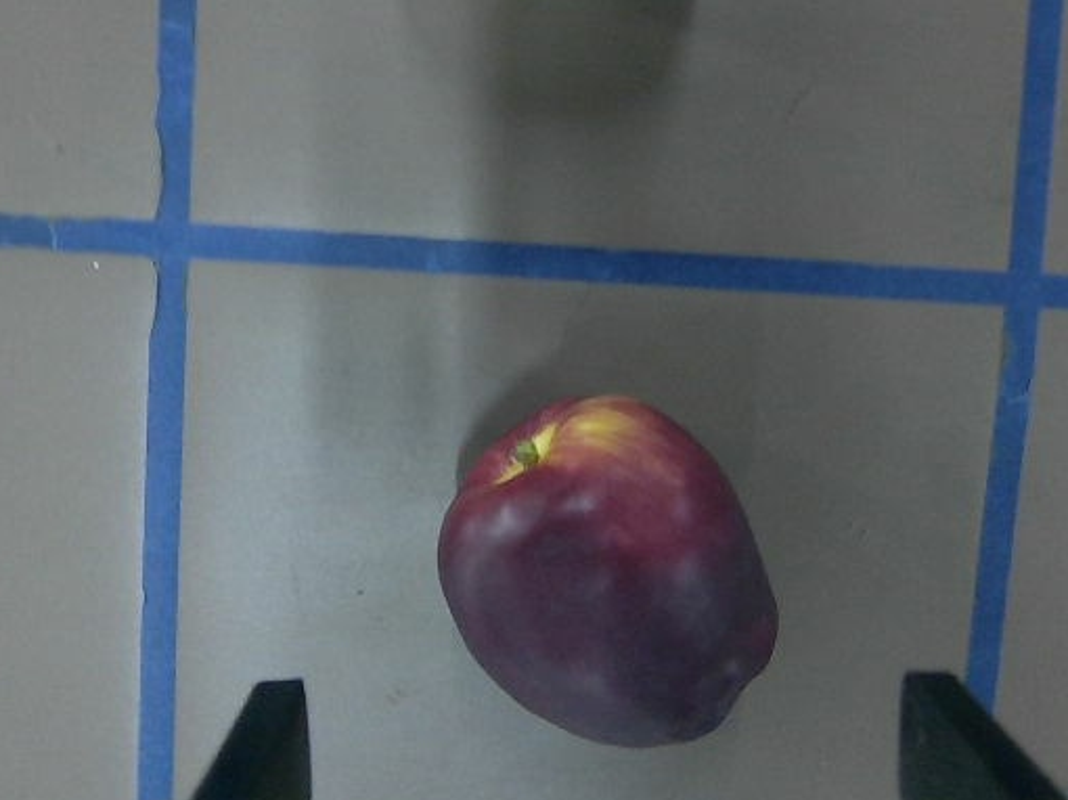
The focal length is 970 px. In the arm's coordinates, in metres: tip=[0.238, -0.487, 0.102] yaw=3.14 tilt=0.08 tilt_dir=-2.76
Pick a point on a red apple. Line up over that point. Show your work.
Red apple: pixel (604, 574)
Where the gripper would land: (562, 584)
Gap right in the image ≈ 0.010 m
Gap up in the image ≈ 0.002 m
Image right, in the arm's axes = (cos(yaw), sin(yaw)) = (cos(3.14), sin(3.14)) = (-1.000, 0.002)
Image up, in the arm's axes = (-sin(yaw), cos(yaw)) = (-0.002, -1.000)
Move = gap right * image right + gap up * image up = 0.010 * (-1.000, 0.002) + 0.002 * (-0.002, -1.000) = (-0.010, -0.002) m
Goal = tip + move = (0.238, -0.487) + (-0.010, -0.002) = (0.228, -0.489) m
Distance to move = sqrt((-0.010)^2 + (-0.002)^2) = 0.010 m
Already lined up (within 0.02 m)? 0.010 < 0.02, so yes
